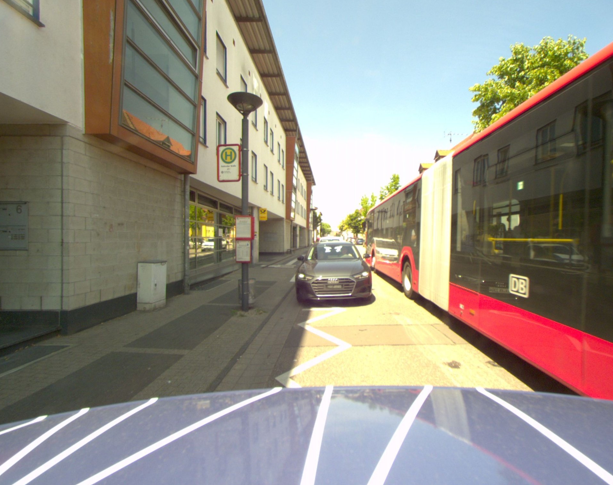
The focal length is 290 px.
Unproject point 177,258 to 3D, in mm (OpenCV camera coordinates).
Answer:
(-3236, 413, 7785)

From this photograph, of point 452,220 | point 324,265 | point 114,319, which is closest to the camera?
point 452,220

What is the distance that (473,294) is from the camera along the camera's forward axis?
12.4ft

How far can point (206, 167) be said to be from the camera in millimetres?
9499

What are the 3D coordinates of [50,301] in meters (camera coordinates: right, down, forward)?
(-3.71, 0.86, 4.63)

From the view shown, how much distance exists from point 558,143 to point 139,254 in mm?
6922

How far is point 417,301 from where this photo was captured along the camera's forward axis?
6139 mm

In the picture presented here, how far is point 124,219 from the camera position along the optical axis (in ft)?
19.4

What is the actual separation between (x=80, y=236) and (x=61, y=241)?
33cm

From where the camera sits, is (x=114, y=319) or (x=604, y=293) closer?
(x=604, y=293)

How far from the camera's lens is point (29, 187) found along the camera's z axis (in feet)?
15.2

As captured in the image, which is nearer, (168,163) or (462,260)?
(462,260)

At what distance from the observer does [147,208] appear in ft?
21.6

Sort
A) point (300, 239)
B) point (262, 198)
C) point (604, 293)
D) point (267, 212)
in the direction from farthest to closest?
point (300, 239) → point (267, 212) → point (262, 198) → point (604, 293)

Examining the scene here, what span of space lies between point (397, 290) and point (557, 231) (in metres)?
4.54

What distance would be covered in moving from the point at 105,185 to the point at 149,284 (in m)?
1.99

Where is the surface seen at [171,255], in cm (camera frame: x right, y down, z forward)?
(-327, 32, 752)

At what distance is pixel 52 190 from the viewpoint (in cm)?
459

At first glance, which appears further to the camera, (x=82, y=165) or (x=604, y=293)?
(x=82, y=165)

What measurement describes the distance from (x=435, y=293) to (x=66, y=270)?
5936 mm

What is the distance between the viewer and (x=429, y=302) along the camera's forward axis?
5.39 metres

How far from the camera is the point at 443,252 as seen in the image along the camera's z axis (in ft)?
15.5

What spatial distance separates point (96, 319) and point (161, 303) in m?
1.36
